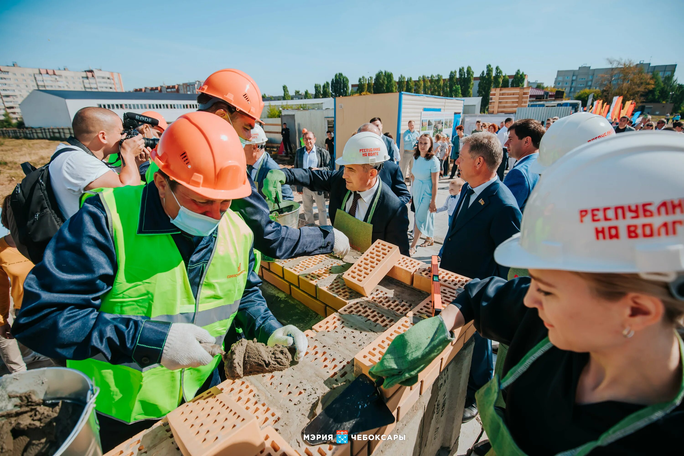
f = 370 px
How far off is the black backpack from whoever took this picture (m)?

1.272 m

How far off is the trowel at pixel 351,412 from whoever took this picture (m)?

0.719 m

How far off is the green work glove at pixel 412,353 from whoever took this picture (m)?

0.726 m

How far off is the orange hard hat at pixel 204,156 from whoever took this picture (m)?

0.762 m

